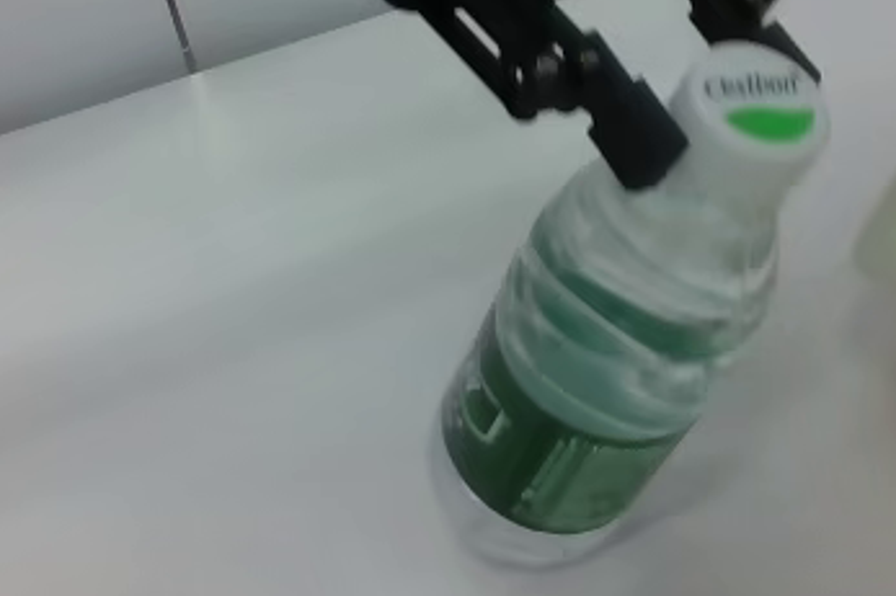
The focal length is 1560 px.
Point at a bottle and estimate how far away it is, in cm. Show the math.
Pixel: (633, 292)
Edge pixels: (528, 238), (723, 364)
Size in the image = √((723 - 528)² + (364 - 238)²) = 232 px
Actual size ≈ 5.6 cm
Depth = focal length · actual size / size in the image = 1560 · 5.6 / 232 = 37.7 cm
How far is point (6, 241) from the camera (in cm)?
72.6
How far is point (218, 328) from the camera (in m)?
0.608
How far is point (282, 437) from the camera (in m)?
0.529
